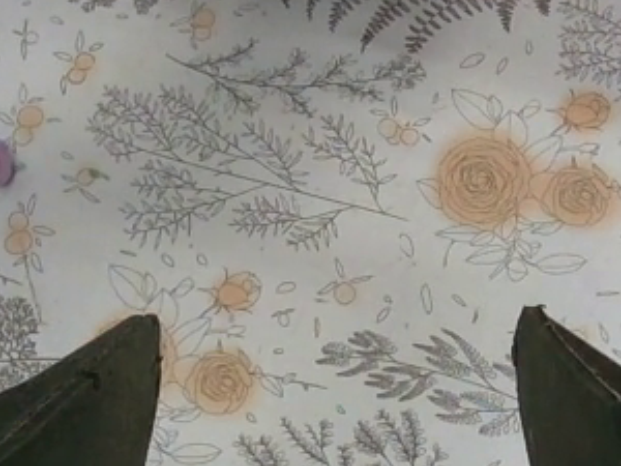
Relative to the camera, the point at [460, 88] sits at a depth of 365 millimetres.
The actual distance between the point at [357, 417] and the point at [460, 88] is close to 152 millimetres.
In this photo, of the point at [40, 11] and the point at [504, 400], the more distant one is the point at [40, 11].
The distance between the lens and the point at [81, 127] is 385 millimetres.
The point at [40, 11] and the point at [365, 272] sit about 208 millimetres from each other.
